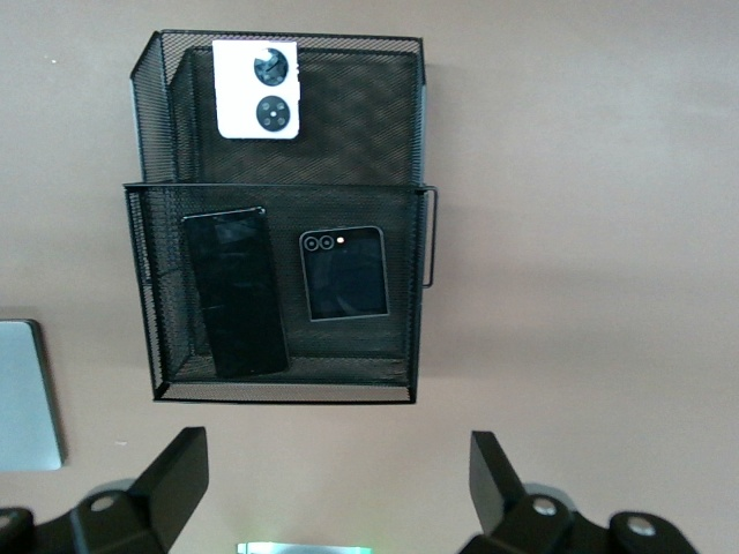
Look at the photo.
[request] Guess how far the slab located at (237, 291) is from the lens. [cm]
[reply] 40
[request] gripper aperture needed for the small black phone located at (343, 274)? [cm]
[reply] 7
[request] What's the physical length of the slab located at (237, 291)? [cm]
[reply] 15
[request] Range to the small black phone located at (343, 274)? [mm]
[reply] 391
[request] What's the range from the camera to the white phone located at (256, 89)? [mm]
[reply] 404
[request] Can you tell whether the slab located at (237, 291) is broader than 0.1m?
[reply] no
